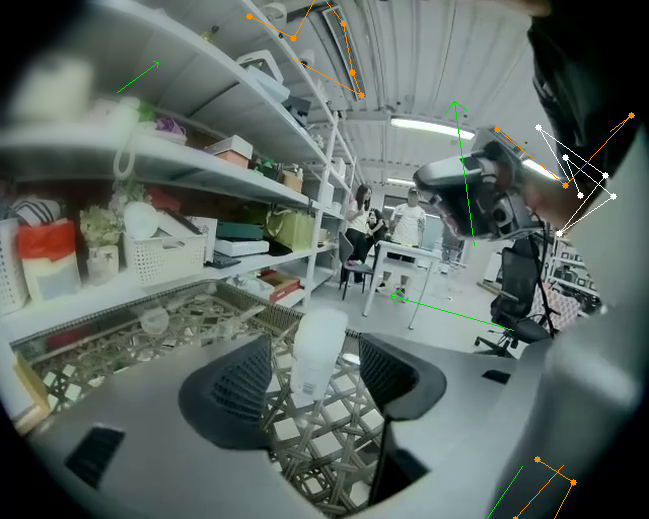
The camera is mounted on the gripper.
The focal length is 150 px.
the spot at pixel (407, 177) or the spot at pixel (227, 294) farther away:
the spot at pixel (407, 177)
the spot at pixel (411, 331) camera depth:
1.29 meters
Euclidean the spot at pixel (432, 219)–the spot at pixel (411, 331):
5.07 meters
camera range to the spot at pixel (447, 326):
1.39 meters
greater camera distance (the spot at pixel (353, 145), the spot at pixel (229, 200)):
the spot at pixel (353, 145)
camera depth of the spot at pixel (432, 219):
4.66 meters
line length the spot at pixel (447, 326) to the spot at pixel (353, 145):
3.75 meters
